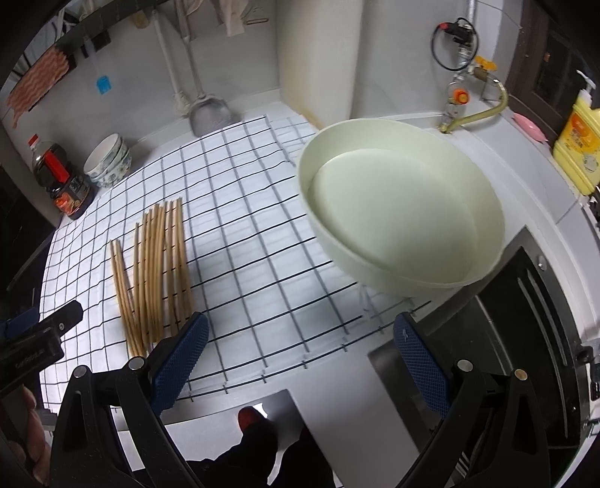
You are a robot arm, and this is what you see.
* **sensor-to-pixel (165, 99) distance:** 37.9 cm
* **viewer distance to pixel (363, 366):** 22.7 cm
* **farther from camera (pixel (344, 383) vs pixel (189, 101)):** pixel (189, 101)
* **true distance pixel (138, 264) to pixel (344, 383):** 33.9 cm
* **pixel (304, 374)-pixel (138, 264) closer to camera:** pixel (304, 374)
